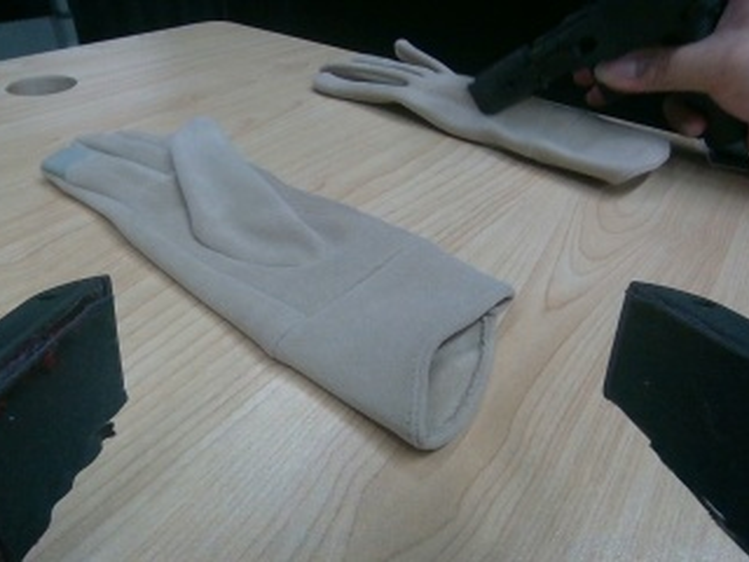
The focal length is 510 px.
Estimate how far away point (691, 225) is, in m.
0.250
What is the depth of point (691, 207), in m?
0.265
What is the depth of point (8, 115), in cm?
33.6
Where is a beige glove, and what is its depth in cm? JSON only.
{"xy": [551, 134], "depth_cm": 30.1}
